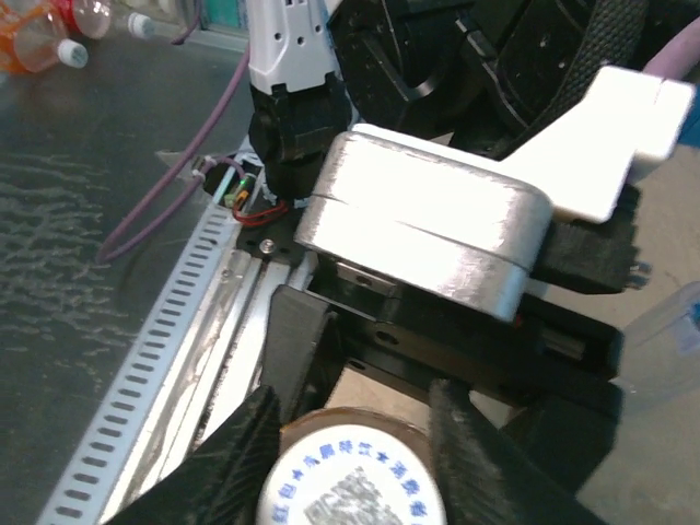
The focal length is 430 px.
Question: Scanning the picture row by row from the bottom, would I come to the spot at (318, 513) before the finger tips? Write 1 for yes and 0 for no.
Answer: 1

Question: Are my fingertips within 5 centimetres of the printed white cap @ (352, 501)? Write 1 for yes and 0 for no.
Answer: 1

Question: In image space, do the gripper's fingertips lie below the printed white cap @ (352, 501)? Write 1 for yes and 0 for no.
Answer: 0

